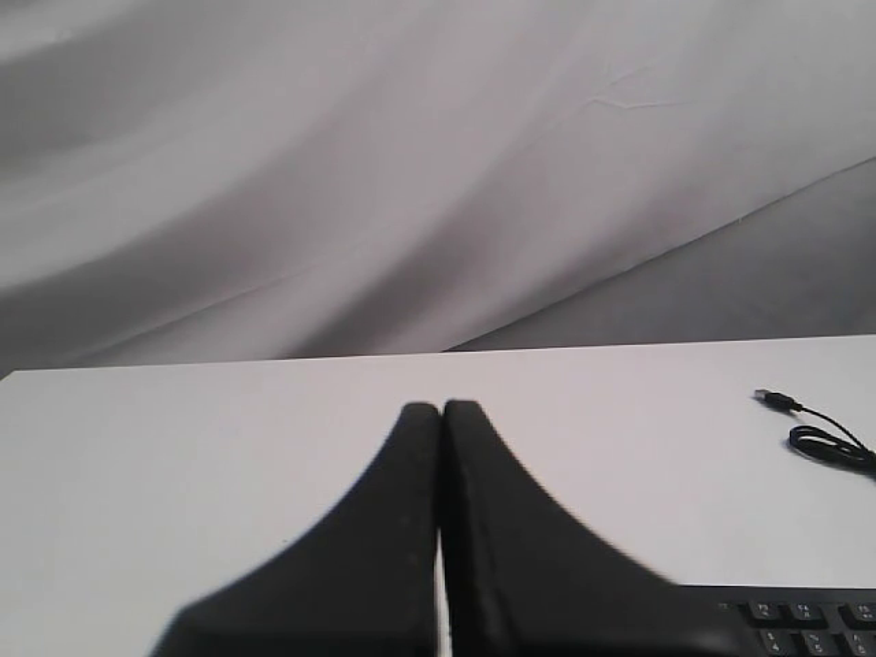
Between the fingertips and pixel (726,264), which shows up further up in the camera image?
Pixel (726,264).
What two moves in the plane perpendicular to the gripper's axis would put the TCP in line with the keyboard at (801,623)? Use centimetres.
13.4 cm right and 13.0 cm down.
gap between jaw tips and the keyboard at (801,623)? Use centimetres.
Approx. 20.9 cm.
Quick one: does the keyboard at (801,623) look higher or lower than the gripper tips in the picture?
Lower.
